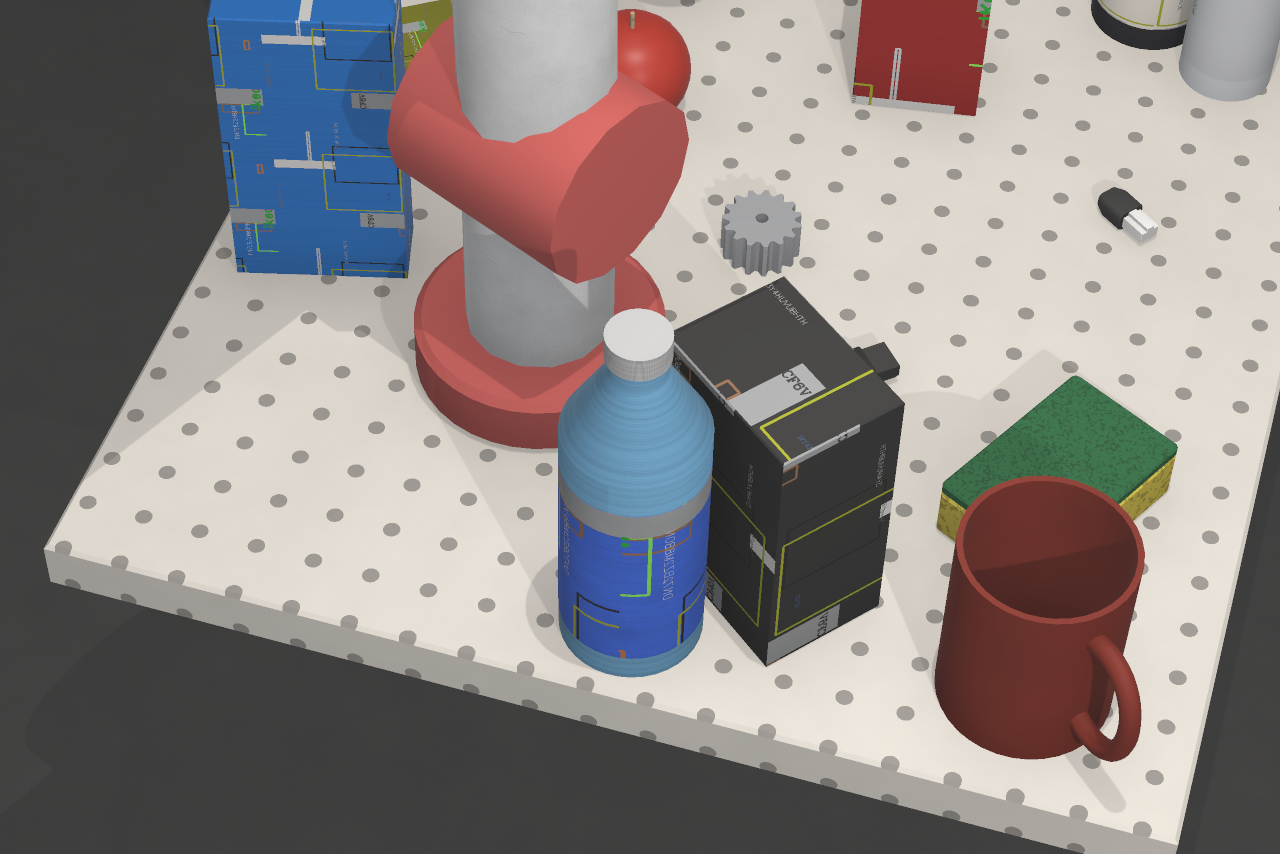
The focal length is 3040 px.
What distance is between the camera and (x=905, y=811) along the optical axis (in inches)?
89.65

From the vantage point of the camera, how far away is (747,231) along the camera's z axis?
1.575m

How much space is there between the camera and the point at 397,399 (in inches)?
60.06

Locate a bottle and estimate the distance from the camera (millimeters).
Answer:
(634, 505), 1320 millimeters

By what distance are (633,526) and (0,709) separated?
1117 millimetres

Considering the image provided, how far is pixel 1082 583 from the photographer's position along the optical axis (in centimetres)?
140.7

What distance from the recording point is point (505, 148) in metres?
1.380

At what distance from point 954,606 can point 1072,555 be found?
0.249 ft

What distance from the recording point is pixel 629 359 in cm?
127.7

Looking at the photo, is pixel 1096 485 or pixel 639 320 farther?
pixel 1096 485

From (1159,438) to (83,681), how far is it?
44.04 inches

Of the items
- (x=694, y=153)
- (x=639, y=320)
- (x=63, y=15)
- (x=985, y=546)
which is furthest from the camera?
(x=63, y=15)

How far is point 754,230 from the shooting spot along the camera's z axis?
5.169ft

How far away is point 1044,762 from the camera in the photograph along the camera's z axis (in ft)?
4.564

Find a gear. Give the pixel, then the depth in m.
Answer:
(761, 232), 1.575 m

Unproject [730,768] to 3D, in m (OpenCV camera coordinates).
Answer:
(0.069, 0.259, 2.299)

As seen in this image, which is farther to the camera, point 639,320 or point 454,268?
point 454,268

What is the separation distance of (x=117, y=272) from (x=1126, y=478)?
1357 millimetres

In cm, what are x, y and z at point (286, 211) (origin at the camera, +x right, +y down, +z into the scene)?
(-18.0, -11.0, 154.3)
